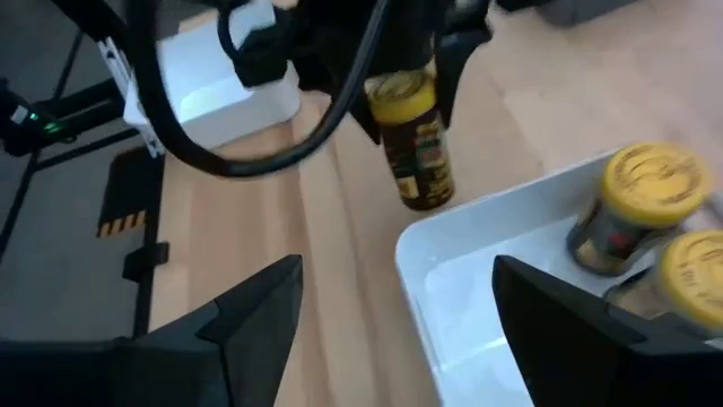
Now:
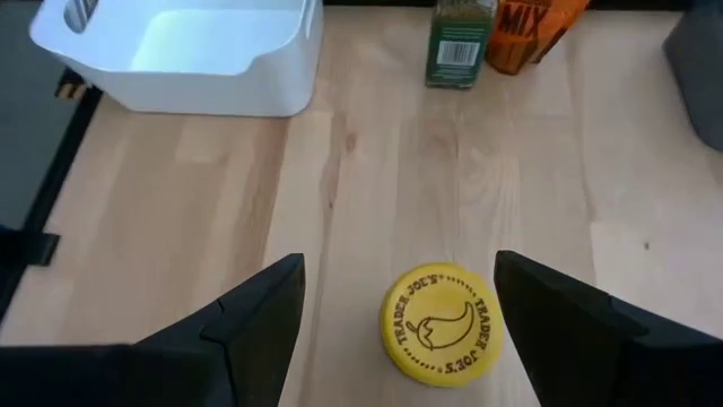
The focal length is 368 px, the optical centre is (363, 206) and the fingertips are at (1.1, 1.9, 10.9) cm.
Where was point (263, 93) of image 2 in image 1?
[268, 108]
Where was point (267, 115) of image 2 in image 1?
[274, 123]
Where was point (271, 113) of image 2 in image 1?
[277, 121]
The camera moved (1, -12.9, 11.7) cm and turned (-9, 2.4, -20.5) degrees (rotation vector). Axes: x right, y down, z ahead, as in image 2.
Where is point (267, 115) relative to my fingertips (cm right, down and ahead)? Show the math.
Match in image 1: (274, 123)
Lens distortion: small
Corrected for the turn = (274, 123) rotated by (9, -2.4, 20.5) degrees = (300, 28)
Shift in y = 28 - 115 = -87 px
Pixels from centre = 28 - 206 = -178 px
Depth = (focal length * move down - pixels from centre * move ahead) / shift = (368 * (-12.9) - (-178) * 11.7) / (-87) = (-4747.2 - (-2082.6)) / (-87) = -2664.6 / (-87) = 30.6 cm
Right of the camera = (x - centre x) * depth / focal length = (267 - 363) * 30.6 / 368 = -8.0 cm
Down from the camera = (y - centre y) * depth / focal length = (115 - 206) * 30.6 / 368 = -7.6 cm
Offset = (right, down, depth) - fingertips = (-8.0, -7.6, 30.6) - (1.1, 1.9, 10.9) = (-9.1, -9.5, 19.7) cm
Between the fingers? no
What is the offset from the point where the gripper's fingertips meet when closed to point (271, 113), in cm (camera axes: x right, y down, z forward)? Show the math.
Match in image 1: (277, 121)
Lens distortion: small
Corrected for the turn = (277, 121) rotated by (9, -2.4, 20.5) degrees = (304, 27)
Shift in y = 27 - 113 = -86 px
Pixels from centre = 27 - 206 = -179 px
Depth = (focal length * move down - pixels from centre * move ahead) / shift = (368 * (-12.9) - (-179) * 11.7) / (-86) = (-4747.2 - (-2094.3)) / (-86) = -2652.9 / (-86) = 30.8 cm
Right of the camera = (x - centre x) * depth / focal length = (271 - 363) * 30.8 / 368 = -7.7 cm
Down from the camera = (y - centre y) * depth / focal length = (113 - 206) * 30.8 / 368 = -7.8 cm
Offset = (right, down, depth) - fingertips = (-7.7, -7.8, 30.8) - (1.1, 1.9, 10.9) = (-8.8, -9.7, 19.9) cm
Between the fingers? no
